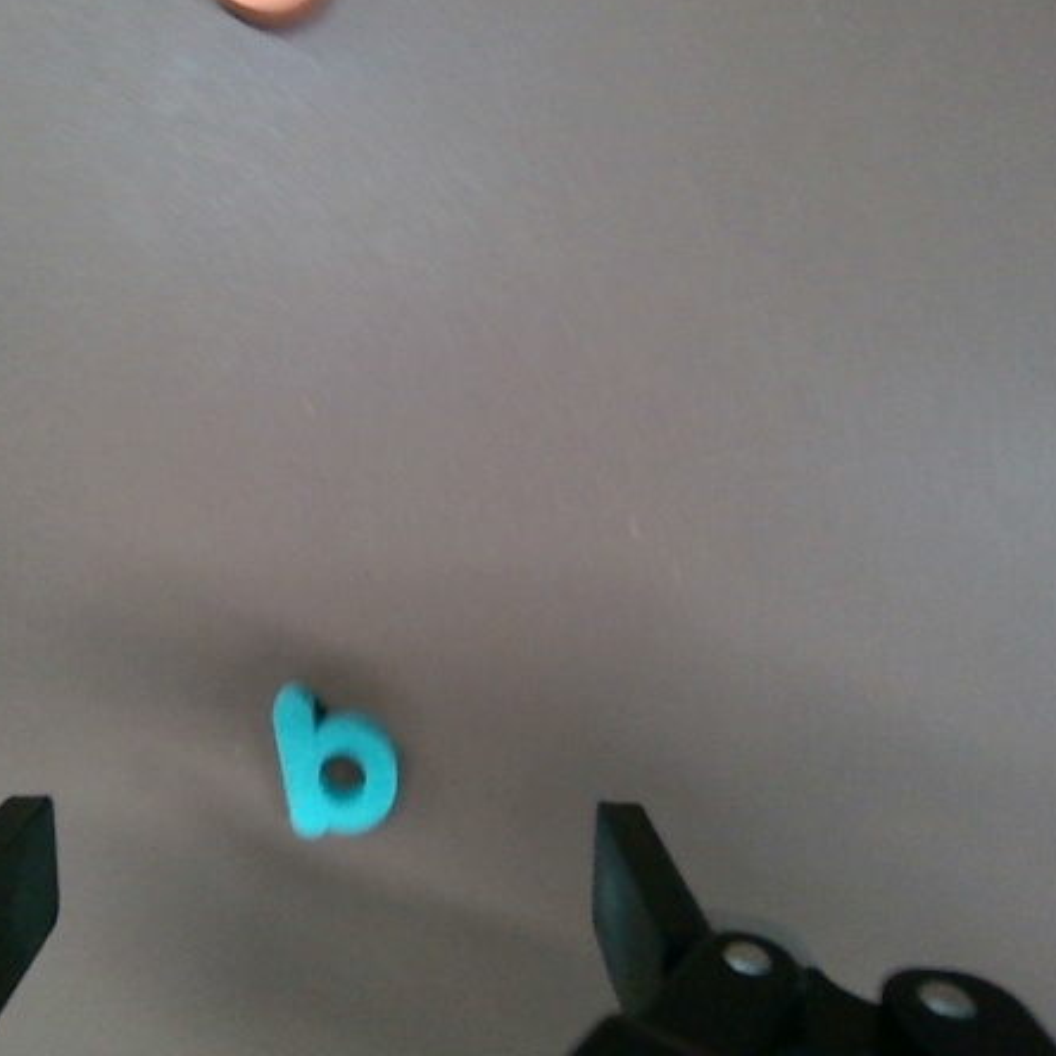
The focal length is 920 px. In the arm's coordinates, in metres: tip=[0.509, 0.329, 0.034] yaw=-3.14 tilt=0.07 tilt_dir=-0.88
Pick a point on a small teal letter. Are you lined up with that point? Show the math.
Small teal letter: at (310, 736)
Going straight down, the gripper lands at: (349, 755)
Error right in the picture ≈ -0.008 m
Error up in the picture ≈ 0.004 m
Picture right, in the arm's axes = (cos(yaw), sin(yaw)) = (cos(-3.14), sin(-3.14)) = (-1.000, -0.002)
Picture up, in the arm's axes = (-sin(yaw), cos(yaw)) = (0.002, -1.000)
Move = error right × picture right + error up × picture up = -0.008 × (-1.000, -0.002) + 0.004 × (0.002, -1.000) = (0.008, -0.004) m
Goal = tip + move = (0.509, 0.329) + (0.008, -0.004) = (0.517, 0.325) m
Length of the move = √(0.008² + (-0.004)²) = 0.009 m
Lined up (within 0.02 m)? 0.009 < 0.02, so yes
